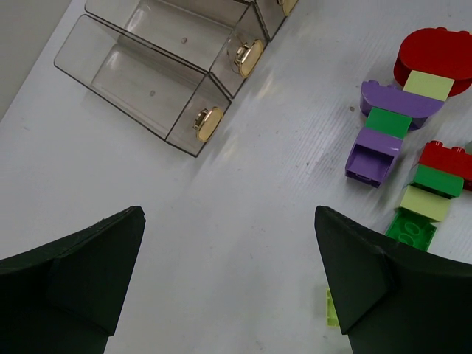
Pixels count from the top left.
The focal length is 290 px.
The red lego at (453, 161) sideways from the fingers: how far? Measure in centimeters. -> Right by 17.6 centimeters.
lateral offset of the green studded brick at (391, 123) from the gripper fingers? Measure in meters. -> Right by 0.129 meters.
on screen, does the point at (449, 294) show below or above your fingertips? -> Below.
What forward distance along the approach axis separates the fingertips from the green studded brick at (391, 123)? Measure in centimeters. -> About 9.9 centimeters.
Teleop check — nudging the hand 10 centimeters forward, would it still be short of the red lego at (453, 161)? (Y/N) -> N.
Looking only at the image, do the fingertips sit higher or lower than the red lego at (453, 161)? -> Lower.
